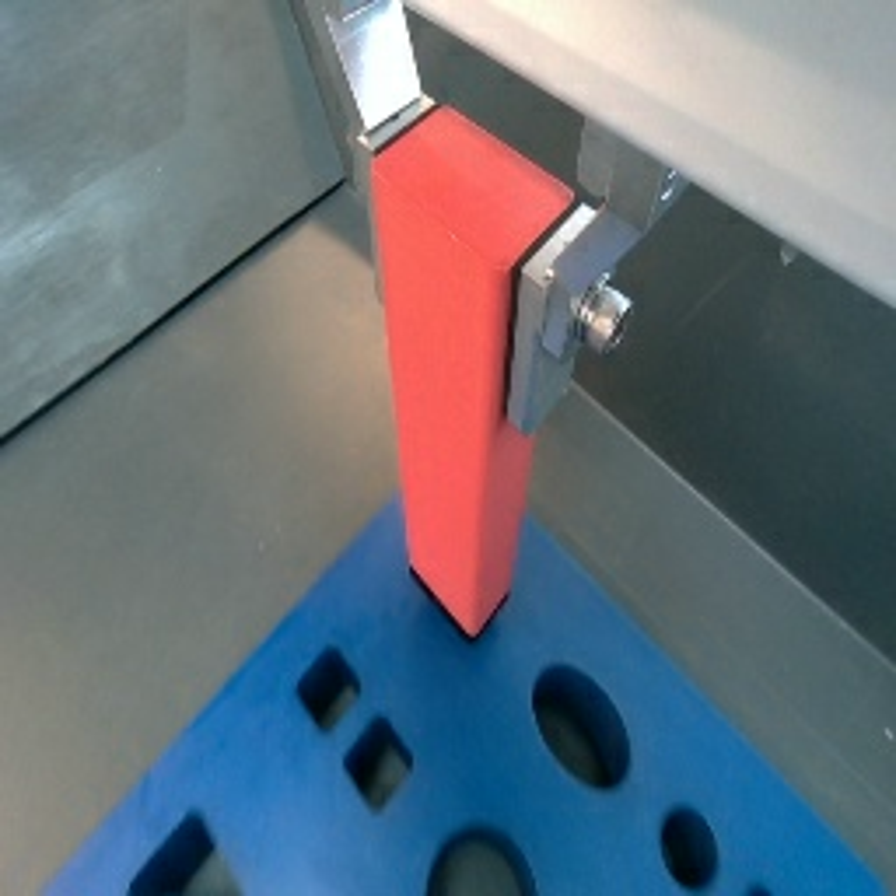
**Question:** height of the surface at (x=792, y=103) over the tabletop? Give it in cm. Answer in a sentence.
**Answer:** It's 25.6 centimeters up.

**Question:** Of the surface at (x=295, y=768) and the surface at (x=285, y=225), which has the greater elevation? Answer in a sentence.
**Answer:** It's the surface at (x=295, y=768).

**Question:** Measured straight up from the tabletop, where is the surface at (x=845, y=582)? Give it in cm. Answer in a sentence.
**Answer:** Its height is 1.6 centimeters.

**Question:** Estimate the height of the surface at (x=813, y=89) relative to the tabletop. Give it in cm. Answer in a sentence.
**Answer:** Its height is 25.8 centimeters.

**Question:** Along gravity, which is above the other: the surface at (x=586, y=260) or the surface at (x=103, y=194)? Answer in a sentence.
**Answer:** The surface at (x=586, y=260) is higher.

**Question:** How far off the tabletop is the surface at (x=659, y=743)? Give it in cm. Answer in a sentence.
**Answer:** It's 5.0 centimeters up.

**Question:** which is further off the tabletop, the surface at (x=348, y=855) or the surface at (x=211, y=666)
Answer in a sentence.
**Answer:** It's the surface at (x=348, y=855).

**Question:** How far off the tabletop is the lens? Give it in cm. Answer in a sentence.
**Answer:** It's 29.1 centimeters up.

